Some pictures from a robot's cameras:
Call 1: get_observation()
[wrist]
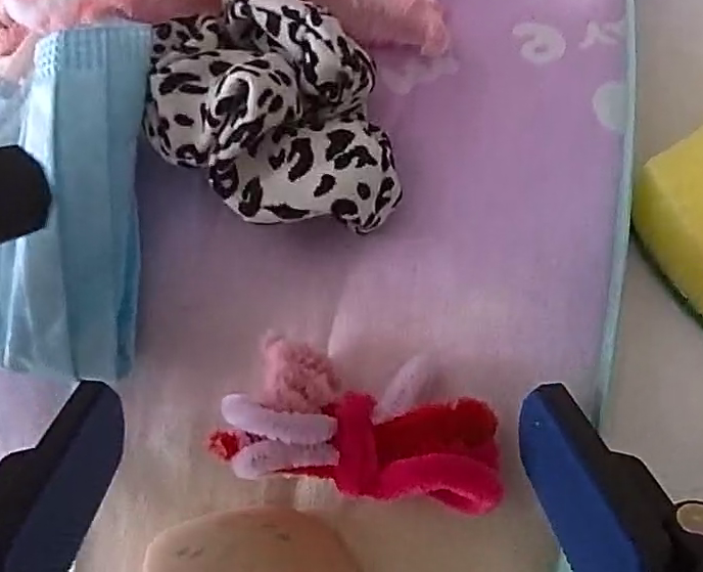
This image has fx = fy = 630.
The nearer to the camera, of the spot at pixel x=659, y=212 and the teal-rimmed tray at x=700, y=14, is the spot at pixel x=659, y=212.
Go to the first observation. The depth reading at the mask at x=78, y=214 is 14 centimetres.
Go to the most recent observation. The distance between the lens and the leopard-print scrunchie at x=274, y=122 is 13 centimetres.
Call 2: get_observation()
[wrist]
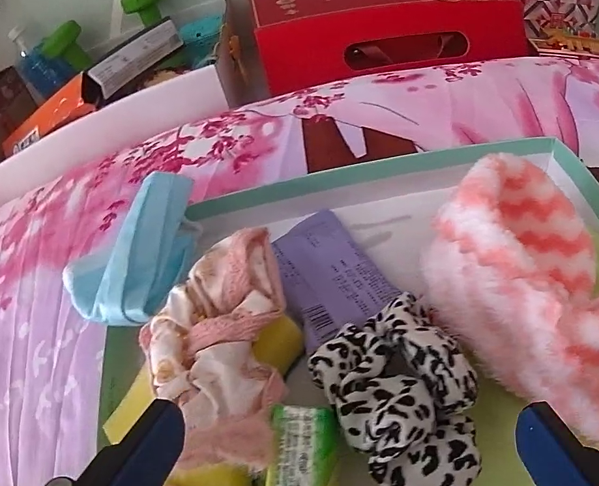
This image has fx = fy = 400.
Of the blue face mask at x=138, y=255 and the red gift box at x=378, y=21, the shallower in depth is the blue face mask.
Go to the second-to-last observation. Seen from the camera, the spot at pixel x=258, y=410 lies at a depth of 13 centimetres.
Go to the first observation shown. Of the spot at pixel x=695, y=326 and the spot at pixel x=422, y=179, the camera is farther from the spot at pixel x=422, y=179.
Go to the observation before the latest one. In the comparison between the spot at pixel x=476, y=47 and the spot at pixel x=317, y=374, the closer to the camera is the spot at pixel x=317, y=374.
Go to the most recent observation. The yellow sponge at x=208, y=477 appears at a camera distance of 14 centimetres.
